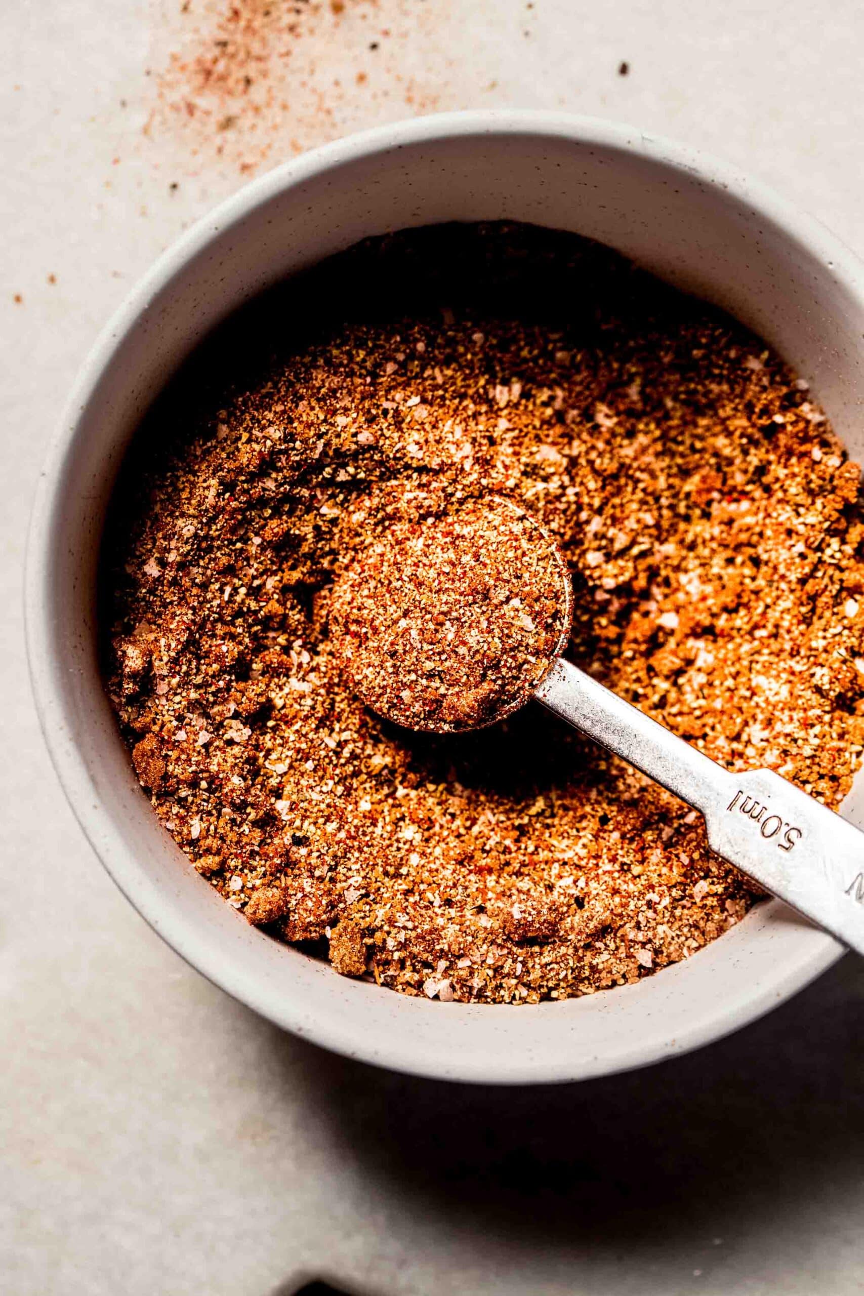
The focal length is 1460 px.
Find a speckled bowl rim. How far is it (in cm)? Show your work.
Location: (72, 756)
Opposite edges: (390, 126), (398, 1067)
Span in pixels = √((398 − 390)² + (1067 − 126)²) = 941 px
Actual span ≈ 11.0 cm
Distance from the camera = focal length × actual span / span in pixels = 1460 × 11.0 / 941 = 17.1 cm
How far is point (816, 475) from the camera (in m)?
0.188
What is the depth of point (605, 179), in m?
0.177
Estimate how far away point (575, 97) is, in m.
0.210
